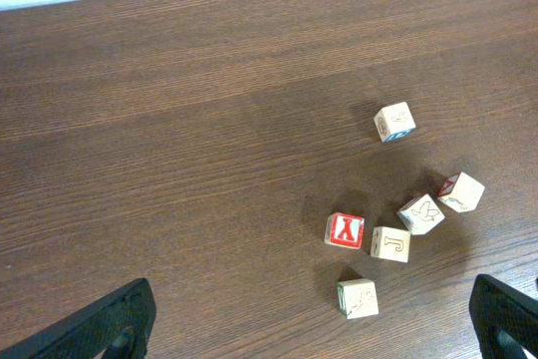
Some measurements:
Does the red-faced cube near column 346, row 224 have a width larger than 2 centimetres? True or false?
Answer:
True
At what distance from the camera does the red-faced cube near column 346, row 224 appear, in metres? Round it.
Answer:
About 0.31 metres
